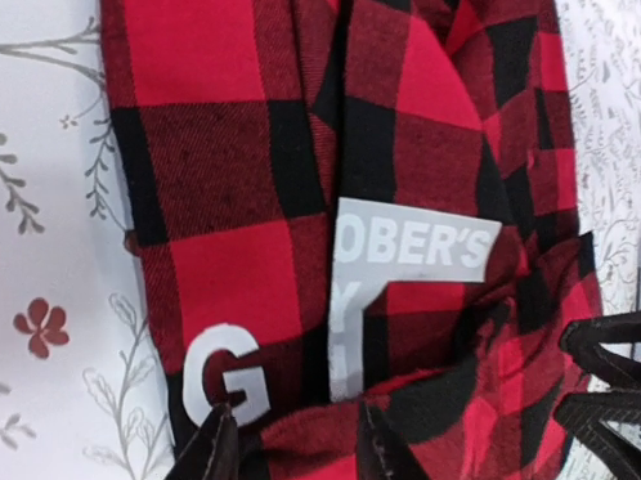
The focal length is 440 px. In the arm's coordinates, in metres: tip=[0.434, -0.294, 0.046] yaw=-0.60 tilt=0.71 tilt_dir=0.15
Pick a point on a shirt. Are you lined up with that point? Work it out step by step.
Shirt: at (210, 64)
Spot straight below the gripper: (234, 374)
Offset right in the image: about -0.007 m
Offset up in the image: about 0.091 m
Image right, in the arm's axes = (cos(yaw), sin(yaw)) = (cos(-0.60), sin(-0.60)) = (0.825, -0.565)
Image up, in the arm's axes = (-sin(yaw), cos(yaw)) = (0.565, 0.825)
Move = offset right * image right + offset up * image up = -0.007 * (0.825, -0.565) + 0.091 * (0.565, 0.825) = (0.046, 0.079) m
Target = tip + move = (0.434, -0.294) + (0.046, 0.079) = (0.480, -0.215) m
Distance to move = sqrt(0.046^2 + 0.079^2) = 0.091 m
Lined up (within 0.02 m)? 0.091 >= 0.02, so no
